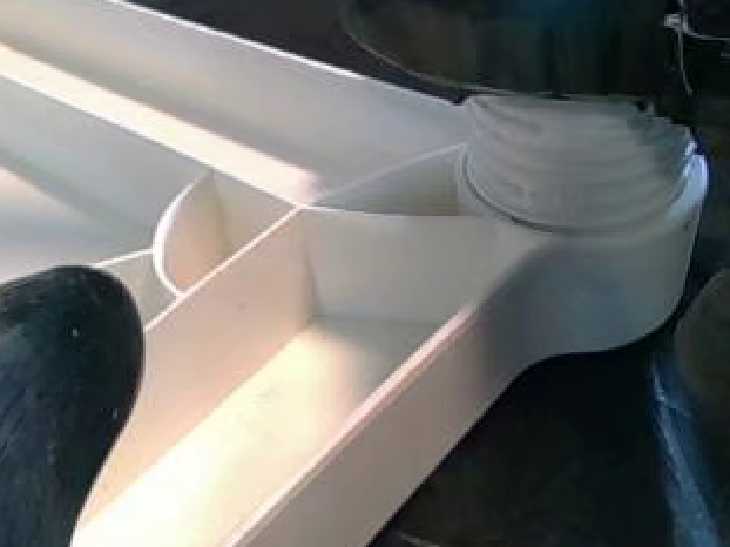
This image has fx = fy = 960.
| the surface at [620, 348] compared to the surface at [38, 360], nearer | the surface at [38, 360] |
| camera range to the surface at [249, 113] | 28 centimetres |
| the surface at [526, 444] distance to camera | 19 centimetres |
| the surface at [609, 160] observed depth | 18 centimetres |
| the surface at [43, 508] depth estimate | 8 centimetres |
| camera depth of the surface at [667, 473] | 18 centimetres |
